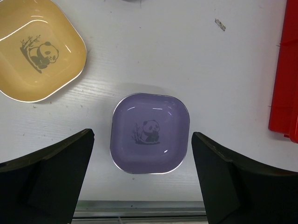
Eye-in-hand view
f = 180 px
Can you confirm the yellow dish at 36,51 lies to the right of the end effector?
no
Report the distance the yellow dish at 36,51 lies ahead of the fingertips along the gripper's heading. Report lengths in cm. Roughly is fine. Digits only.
19
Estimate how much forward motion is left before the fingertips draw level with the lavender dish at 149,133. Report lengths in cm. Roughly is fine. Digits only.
12
